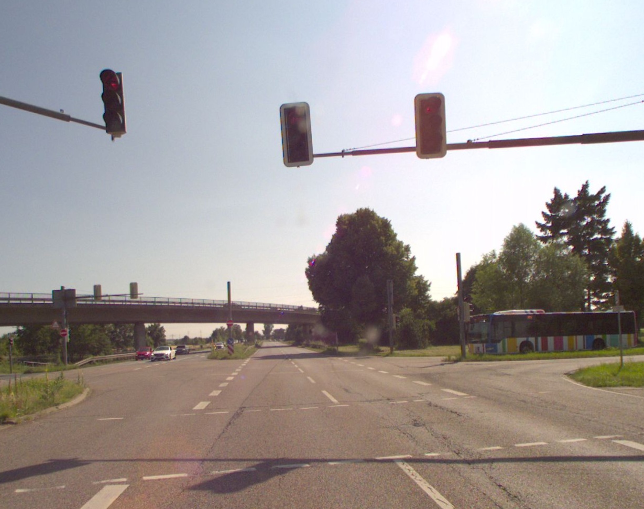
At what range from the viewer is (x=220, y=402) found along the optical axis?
12.1 metres

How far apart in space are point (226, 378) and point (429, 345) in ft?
156

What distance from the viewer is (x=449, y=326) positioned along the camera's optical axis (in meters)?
78.3

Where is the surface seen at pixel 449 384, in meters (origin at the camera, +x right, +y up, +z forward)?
(3.93, -4.02, 15.99)

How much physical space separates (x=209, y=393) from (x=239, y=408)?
3.77 m

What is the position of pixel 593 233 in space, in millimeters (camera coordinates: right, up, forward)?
(29841, 1919, 61490)

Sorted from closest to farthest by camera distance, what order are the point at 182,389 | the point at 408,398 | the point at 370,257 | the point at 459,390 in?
the point at 408,398 < the point at 459,390 < the point at 182,389 < the point at 370,257

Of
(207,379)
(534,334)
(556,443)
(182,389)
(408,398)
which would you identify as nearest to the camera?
(556,443)

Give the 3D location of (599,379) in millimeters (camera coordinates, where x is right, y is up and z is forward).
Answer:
(7907, -3618, 15216)

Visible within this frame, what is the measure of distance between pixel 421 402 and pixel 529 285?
136ft

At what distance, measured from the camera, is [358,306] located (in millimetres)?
51200

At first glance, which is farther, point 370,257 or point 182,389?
point 370,257

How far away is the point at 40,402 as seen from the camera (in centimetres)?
1093

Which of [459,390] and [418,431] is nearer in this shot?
[418,431]

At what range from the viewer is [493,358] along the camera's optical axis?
99.3 feet

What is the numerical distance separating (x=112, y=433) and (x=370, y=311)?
145 feet

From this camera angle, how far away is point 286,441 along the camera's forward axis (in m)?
7.30

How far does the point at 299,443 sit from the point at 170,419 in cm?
350

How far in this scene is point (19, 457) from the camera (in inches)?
243

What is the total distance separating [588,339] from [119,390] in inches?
1247

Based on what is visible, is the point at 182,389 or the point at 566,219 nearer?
the point at 182,389

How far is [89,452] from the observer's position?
6391mm

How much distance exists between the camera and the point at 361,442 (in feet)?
23.7
